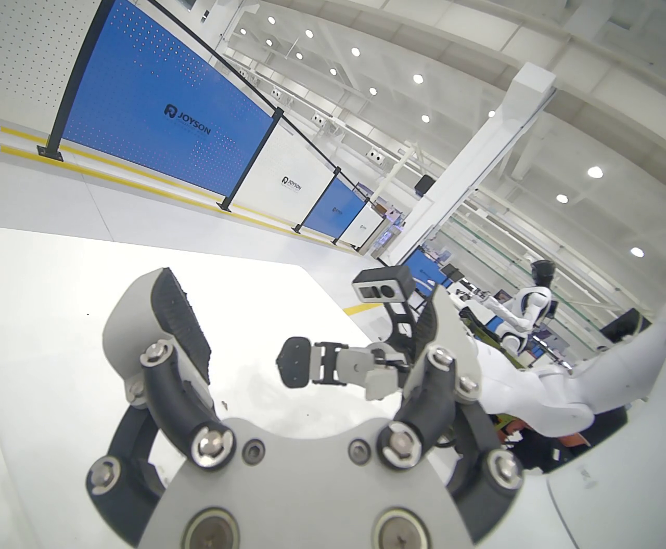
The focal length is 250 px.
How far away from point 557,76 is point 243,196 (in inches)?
263.90

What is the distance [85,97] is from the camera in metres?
1.37

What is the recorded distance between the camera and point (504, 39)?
4777 millimetres

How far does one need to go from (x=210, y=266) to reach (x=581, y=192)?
8954mm

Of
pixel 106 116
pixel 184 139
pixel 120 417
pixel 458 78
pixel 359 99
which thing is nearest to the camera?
pixel 120 417

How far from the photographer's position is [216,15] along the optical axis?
6653mm

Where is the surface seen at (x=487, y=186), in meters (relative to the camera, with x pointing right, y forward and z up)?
(4.948, 6.928, 2.621)

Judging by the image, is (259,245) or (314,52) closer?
(259,245)

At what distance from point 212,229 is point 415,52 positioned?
774.8cm

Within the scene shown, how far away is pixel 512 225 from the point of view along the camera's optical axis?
251.74 inches

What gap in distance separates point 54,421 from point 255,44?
10779 millimetres

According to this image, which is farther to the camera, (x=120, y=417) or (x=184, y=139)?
(x=184, y=139)

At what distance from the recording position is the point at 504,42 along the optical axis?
4.79 m

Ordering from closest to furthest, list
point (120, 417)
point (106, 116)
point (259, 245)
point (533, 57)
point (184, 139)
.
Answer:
point (120, 417)
point (106, 116)
point (184, 139)
point (259, 245)
point (533, 57)

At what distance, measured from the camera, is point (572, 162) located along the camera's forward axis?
18.250 feet

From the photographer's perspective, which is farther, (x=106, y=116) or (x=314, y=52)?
(x=314, y=52)

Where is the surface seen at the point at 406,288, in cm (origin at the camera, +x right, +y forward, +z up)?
(9.9, 27.1, -1.2)

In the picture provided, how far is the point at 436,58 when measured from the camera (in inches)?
244.46

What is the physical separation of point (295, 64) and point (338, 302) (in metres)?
8.32

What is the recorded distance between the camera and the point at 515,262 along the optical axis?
6128 mm

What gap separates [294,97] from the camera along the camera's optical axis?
6.96 meters

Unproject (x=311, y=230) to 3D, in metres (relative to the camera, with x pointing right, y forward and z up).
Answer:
(-0.069, 4.401, 0.841)

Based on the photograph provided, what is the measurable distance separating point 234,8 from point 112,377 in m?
10.76
